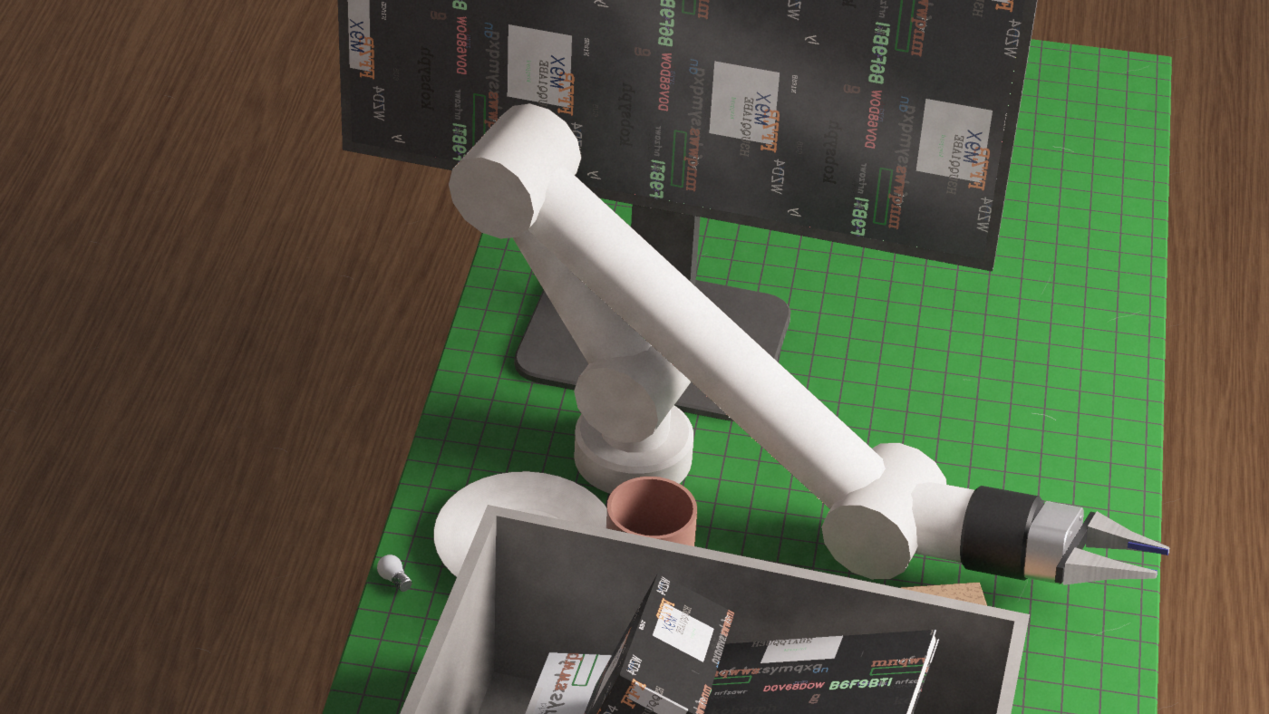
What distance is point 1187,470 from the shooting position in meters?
3.565

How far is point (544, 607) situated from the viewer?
206.6 centimetres

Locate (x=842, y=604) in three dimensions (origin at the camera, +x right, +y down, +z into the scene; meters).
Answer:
(0.150, 0.178, 1.989)

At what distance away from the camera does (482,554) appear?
1.994m

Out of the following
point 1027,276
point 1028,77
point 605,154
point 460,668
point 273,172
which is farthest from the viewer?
point 273,172

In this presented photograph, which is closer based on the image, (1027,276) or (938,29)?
(938,29)

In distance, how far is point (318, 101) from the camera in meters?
4.099

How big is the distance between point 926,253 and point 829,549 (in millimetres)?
275

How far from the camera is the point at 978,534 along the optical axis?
213.7 cm

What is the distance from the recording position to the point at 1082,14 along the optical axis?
4.364 meters

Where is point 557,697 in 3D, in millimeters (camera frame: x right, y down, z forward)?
(-55, 244, 1985)

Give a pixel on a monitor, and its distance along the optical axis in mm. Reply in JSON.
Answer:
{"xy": [715, 121], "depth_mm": 2263}

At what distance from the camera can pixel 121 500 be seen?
343.8 cm

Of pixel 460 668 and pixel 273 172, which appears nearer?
pixel 460 668

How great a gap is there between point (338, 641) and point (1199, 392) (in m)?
1.212

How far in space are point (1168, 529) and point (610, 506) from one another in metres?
1.533

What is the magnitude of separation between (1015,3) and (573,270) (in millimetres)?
400

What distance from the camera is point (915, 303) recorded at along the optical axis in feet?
8.177
